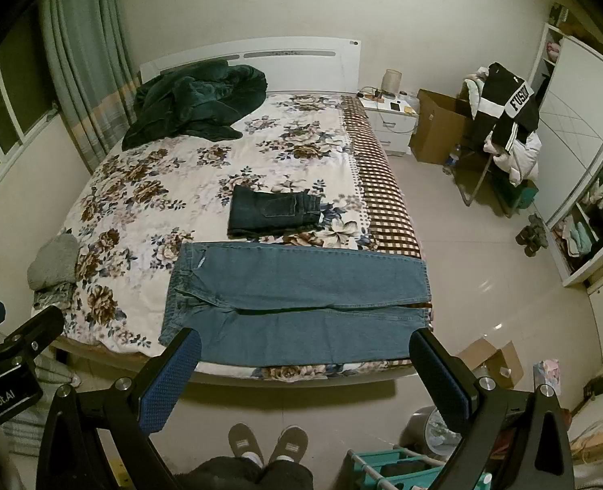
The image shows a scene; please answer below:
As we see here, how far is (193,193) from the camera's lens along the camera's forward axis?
0.839 m

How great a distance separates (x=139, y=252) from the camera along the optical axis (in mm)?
694

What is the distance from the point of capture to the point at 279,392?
81.2 centimetres

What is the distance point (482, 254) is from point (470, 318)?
462 mm

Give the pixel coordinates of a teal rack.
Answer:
(392, 472)

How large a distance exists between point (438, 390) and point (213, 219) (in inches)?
30.55

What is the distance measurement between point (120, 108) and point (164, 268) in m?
1.481

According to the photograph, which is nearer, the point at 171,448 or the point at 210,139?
the point at 171,448

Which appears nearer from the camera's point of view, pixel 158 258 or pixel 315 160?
pixel 158 258

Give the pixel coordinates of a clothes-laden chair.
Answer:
(504,121)

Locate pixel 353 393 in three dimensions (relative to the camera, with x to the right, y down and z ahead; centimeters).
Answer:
(19.8, 56.2, 81.3)

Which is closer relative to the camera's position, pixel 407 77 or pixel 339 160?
pixel 339 160

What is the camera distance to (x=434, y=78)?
1.381 m

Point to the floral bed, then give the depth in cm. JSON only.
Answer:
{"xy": [145, 194], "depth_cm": 84.9}

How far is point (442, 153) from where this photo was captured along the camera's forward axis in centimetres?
158.8

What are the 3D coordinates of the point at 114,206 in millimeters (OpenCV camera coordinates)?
(-782, -173, 820)

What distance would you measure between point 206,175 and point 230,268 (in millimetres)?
452

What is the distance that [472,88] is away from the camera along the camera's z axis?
1.086 metres

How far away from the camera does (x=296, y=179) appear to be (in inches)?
34.13

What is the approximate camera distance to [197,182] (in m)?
0.876
